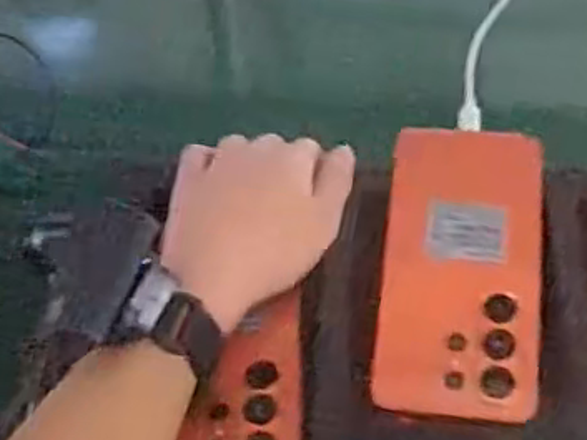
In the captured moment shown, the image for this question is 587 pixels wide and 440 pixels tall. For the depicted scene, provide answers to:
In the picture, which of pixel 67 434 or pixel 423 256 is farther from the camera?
pixel 423 256

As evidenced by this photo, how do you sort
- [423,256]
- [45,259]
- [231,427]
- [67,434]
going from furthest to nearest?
[45,259] > [423,256] > [231,427] > [67,434]

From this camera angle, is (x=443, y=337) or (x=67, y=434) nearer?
(x=67, y=434)

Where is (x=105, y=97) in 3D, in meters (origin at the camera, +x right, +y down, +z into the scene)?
(-0.318, -0.207, 1.643)

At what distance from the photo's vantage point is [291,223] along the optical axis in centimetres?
49.1

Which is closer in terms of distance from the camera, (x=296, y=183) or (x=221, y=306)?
(x=221, y=306)

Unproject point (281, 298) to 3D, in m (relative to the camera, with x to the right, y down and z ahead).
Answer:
(-0.006, 0.040, 0.494)

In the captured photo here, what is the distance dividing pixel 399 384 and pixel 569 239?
12.2 cm

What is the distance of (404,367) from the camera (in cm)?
46.2

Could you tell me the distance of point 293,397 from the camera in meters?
0.460

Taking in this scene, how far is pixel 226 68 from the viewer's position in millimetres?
1744

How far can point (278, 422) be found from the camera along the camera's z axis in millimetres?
452

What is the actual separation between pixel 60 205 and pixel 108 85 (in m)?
0.844

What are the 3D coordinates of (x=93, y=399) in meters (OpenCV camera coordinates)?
(-0.081, 0.073, 0.388)

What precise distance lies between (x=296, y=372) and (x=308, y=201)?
90 millimetres

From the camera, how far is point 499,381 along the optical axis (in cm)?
46.1

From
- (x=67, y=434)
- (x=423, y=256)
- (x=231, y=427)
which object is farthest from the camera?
(x=423, y=256)

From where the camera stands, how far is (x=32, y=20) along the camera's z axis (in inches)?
64.31

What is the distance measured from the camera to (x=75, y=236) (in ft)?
2.783

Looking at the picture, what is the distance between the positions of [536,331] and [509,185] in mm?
90

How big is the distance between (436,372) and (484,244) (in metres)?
0.078

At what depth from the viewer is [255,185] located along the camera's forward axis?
1.605 ft

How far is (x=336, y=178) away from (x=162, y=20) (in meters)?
1.324
